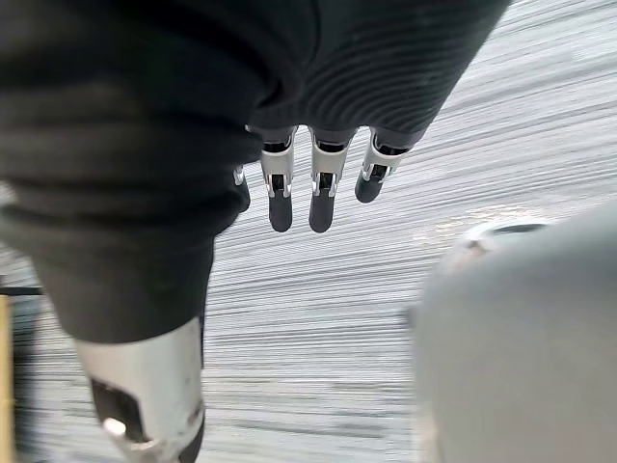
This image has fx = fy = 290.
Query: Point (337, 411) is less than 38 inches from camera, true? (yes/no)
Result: Yes
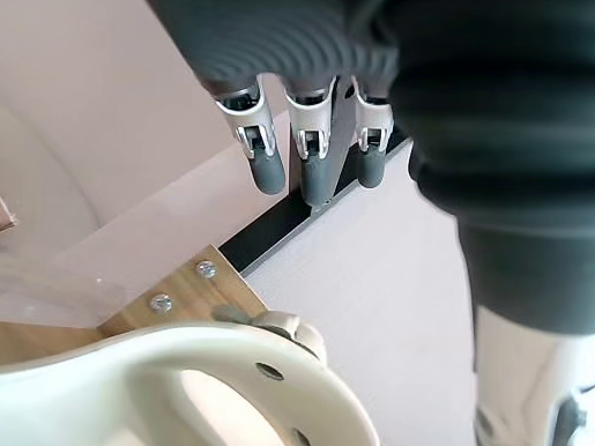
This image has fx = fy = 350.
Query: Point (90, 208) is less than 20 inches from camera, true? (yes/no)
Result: No
